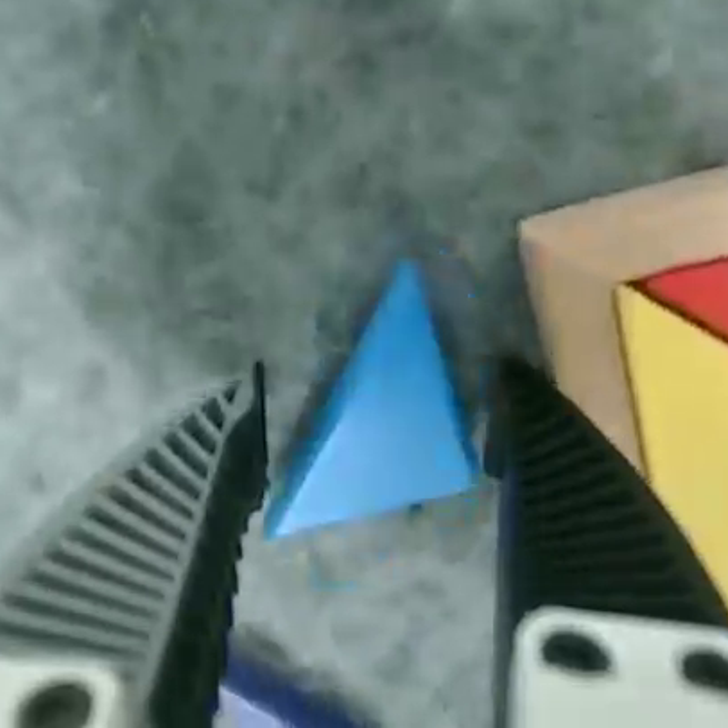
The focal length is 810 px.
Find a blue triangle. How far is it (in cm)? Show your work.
Location: (382, 438)
Edge pixels: (331, 394), (476, 473)
Size in pixels = √((476 − 331)² + (473 − 394)²) = 165 px
True size ≈ 2.4 cm
Distance = focal length × true size ÷ size in pixels = 810 × 2.4 ÷ 165 = 11.8 cm
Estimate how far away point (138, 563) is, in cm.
8.7
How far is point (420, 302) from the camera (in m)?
0.110
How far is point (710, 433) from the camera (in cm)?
10.9
